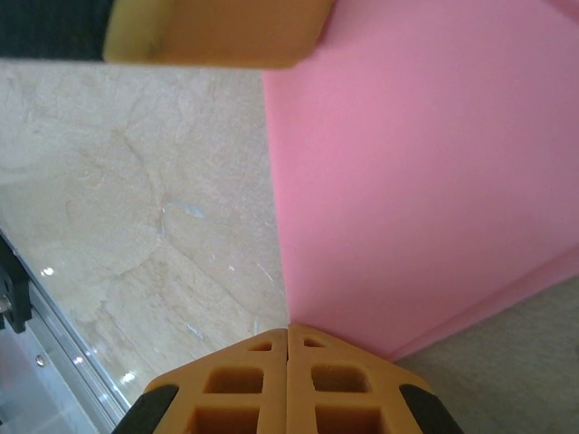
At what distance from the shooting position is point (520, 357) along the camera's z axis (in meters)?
0.06

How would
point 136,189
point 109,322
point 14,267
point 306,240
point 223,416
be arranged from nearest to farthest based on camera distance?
point 223,416, point 306,240, point 136,189, point 109,322, point 14,267

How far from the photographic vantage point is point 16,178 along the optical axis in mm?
203

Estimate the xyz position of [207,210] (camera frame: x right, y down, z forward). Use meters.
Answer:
(-0.023, -0.001, 0.103)

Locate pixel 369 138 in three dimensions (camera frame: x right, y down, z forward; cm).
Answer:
(1.5, -1.4, 6.7)

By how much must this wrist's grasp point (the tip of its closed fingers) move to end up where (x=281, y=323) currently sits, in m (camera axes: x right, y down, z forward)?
(-0.002, -0.004, 0.003)

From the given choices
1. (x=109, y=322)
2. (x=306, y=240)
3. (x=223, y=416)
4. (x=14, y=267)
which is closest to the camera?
(x=223, y=416)

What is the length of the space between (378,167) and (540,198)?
1.03 inches

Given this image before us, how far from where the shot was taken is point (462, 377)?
6.9 cm

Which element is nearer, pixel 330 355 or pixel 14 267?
pixel 330 355

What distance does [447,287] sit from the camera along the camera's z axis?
6.6 cm

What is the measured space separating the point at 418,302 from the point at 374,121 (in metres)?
0.04

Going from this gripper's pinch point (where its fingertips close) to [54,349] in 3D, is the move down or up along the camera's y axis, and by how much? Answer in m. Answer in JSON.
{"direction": "down", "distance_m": 0.064}

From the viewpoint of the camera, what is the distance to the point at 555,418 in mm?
60

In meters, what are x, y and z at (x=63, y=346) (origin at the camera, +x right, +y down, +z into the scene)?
(-0.153, 0.090, 0.242)

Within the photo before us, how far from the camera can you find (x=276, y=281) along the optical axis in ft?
0.31

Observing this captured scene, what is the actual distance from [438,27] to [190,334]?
119mm

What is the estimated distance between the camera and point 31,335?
27.6 centimetres

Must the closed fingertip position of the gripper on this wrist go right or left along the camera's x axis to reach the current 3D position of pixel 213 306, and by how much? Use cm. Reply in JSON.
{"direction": "left", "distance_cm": 2.5}

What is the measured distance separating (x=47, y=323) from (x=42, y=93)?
17.8cm

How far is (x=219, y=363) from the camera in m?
0.07

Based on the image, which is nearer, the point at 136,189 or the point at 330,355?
the point at 330,355

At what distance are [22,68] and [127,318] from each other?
0.393 feet

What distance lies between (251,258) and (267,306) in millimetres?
14

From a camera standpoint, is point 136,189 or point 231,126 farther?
point 136,189

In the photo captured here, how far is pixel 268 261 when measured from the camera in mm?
93

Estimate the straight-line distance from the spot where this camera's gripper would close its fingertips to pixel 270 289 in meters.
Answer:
0.01
